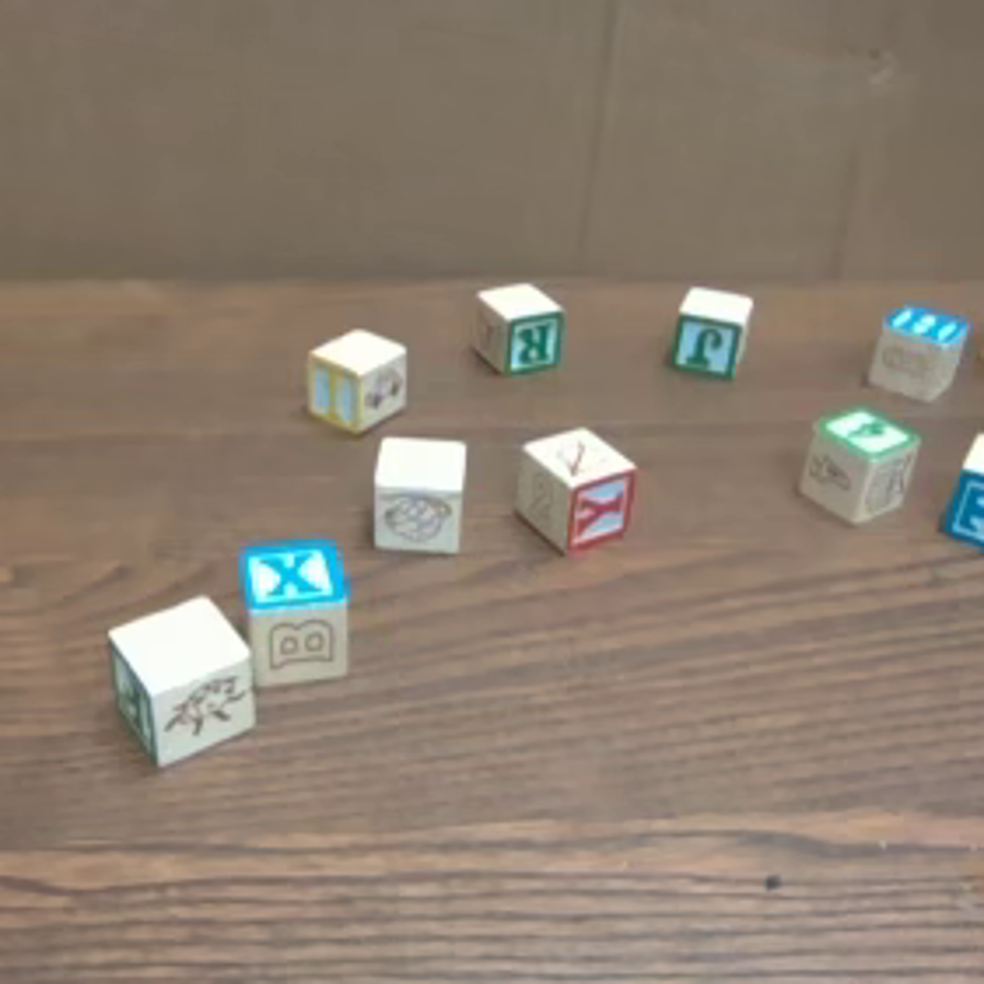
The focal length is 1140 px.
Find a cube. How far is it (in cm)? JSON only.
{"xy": [176, 649], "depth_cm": 31.5}
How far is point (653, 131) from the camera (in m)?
0.593
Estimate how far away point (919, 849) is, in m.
0.301
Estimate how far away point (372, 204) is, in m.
0.608
